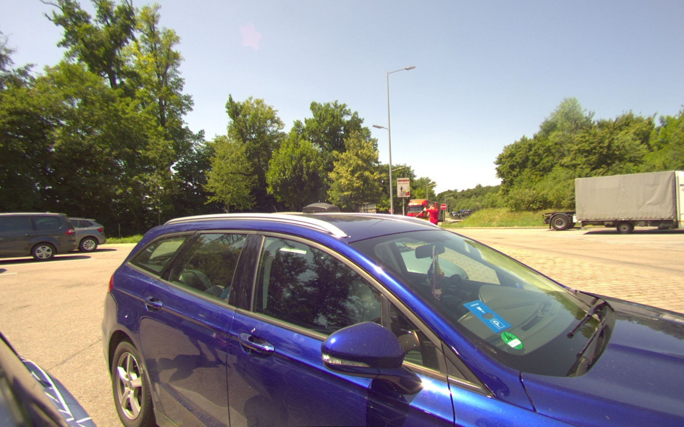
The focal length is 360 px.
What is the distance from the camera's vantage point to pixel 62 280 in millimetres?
8658

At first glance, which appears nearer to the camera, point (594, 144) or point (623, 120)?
point (594, 144)

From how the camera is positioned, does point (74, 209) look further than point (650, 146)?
No

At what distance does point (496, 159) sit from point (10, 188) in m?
50.8

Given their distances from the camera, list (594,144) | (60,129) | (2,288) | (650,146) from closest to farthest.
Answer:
(2,288), (60,129), (594,144), (650,146)

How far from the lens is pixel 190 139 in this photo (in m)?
42.5

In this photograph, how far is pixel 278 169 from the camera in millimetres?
34186

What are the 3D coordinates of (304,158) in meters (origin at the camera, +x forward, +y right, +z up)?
(35.50, -3.26, 5.25)

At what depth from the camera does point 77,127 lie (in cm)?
2563

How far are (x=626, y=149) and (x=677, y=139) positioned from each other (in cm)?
388

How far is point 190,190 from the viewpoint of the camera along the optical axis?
4118 cm

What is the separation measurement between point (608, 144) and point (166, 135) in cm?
4306

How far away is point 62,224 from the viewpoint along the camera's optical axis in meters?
13.1

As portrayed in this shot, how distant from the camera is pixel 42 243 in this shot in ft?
42.2

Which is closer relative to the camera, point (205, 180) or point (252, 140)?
point (205, 180)

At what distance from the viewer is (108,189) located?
24476mm

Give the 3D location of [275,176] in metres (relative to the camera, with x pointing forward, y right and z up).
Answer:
(34.68, -5.95, 3.38)

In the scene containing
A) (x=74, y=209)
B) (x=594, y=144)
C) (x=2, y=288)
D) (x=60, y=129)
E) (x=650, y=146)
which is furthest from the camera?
(x=650, y=146)

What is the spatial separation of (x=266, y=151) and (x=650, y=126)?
4501 cm

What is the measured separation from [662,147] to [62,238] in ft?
164

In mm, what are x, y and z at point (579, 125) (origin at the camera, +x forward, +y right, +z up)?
(41885, 28586, 10017)

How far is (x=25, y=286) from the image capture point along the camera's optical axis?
802cm

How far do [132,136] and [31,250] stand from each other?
57.6ft
